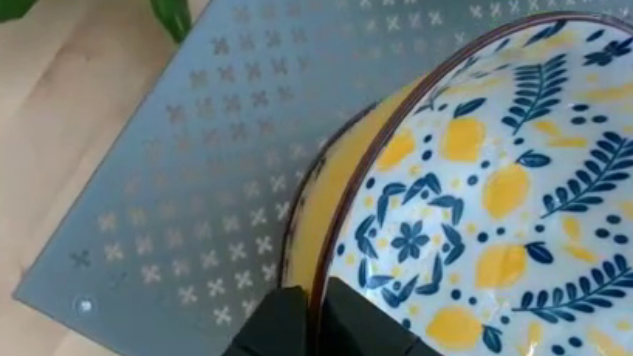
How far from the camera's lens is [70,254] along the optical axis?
0.174 m

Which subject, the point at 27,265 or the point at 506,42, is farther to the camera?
the point at 27,265

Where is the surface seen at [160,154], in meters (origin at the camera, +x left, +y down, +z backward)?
(0.061, -0.009, -0.191)

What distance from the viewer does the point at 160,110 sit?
19.1cm

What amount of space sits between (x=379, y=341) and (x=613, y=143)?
4.63 inches

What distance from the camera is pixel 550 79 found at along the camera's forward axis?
14.6 centimetres

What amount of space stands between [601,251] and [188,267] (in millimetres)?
141

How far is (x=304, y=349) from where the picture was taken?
0.073 metres

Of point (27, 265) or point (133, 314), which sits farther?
point (27, 265)

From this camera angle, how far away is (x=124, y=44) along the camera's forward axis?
1.030 feet

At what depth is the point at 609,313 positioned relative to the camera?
6.22 inches

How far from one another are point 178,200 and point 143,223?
0.017m

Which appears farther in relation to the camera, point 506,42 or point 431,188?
point 431,188

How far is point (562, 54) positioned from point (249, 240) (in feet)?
0.409

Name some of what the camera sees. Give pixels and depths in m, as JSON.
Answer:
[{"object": "patterned bowl", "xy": [531, 203], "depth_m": 0.166}]

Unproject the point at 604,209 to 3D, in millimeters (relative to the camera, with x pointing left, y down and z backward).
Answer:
(-86, 10, -162)

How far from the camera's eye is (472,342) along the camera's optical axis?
0.156m

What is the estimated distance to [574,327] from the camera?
0.159 meters
